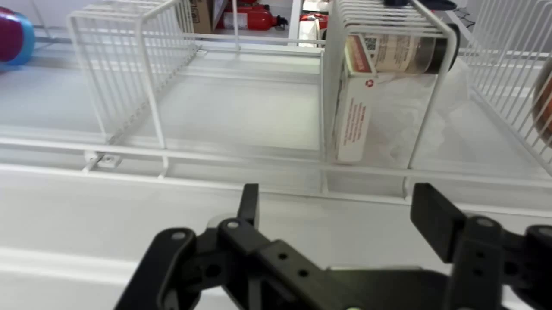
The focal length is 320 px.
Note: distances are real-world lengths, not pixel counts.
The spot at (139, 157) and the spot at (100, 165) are 32 millimeters apart.
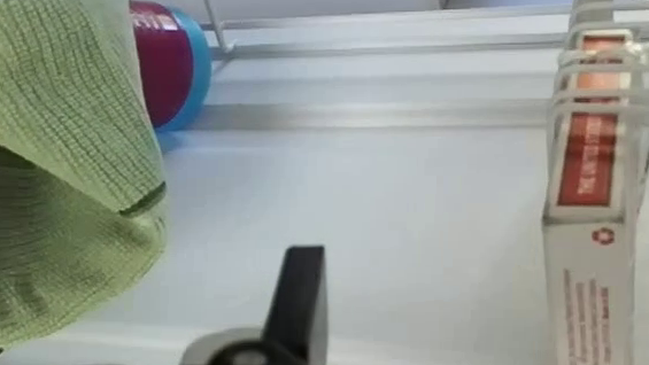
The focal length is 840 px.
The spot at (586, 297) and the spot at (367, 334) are 125 millimeters apart.
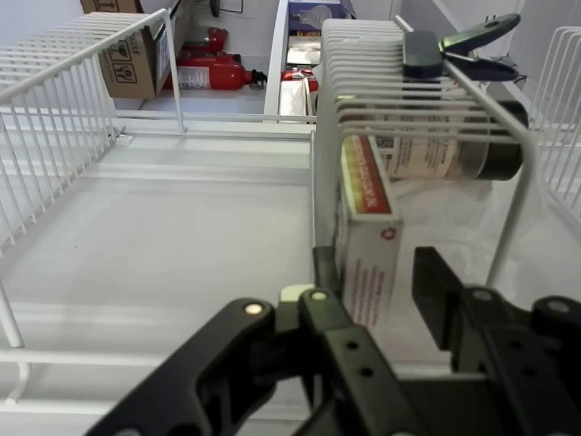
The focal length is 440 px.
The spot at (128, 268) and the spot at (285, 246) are 105 millimeters apart.
